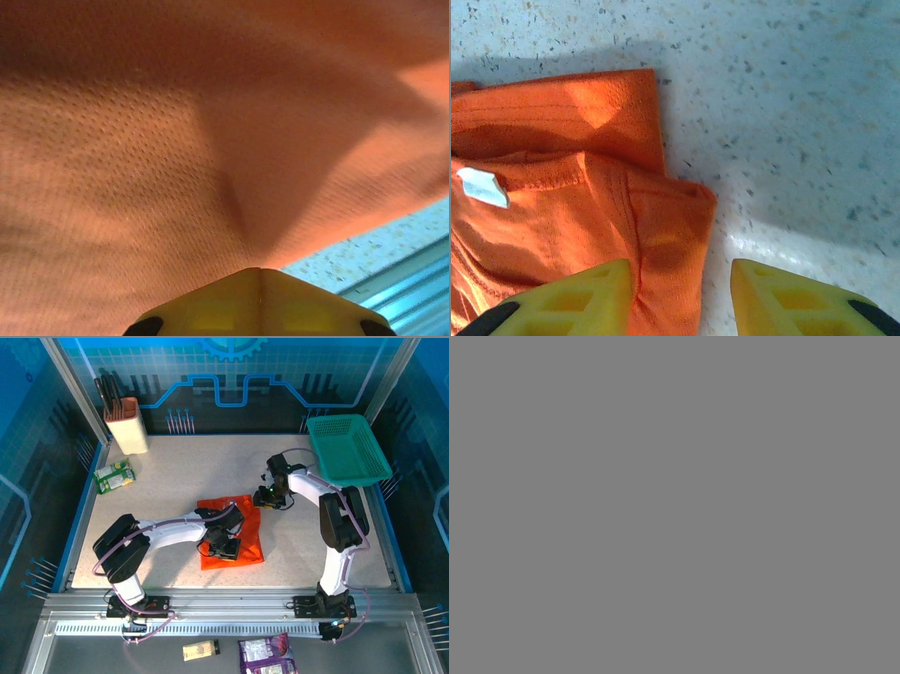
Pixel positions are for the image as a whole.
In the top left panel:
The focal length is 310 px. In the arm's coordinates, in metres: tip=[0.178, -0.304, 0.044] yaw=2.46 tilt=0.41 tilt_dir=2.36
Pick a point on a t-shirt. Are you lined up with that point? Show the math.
T-shirt: pixel (200, 139)
Spot straight below the gripper: (237, 244)
Offset right in the image ≈ -0.010 m
Offset up in the image ≈ 0.042 m
Image right, in the arm's axes = (cos(yaw), sin(yaw)) = (cos(2.46), sin(2.46)) = (-0.777, 0.630)
Image up, in the arm's axes = (-sin(yaw), cos(yaw)) = (-0.630, -0.777)
Move = offset right · image right + offset up · image up = -0.010 · (-0.777, 0.630) + 0.042 · (-0.630, -0.777) = (-0.019, -0.039) m
Goal = tip + move = (0.178, -0.304) + (-0.019, -0.039) = (0.159, -0.343) m
Length of the move = √((-0.019)² + (-0.039)²) = 0.043 m
Lined up (within 0.02 m)? 0.043 ≥ 0.02, so no
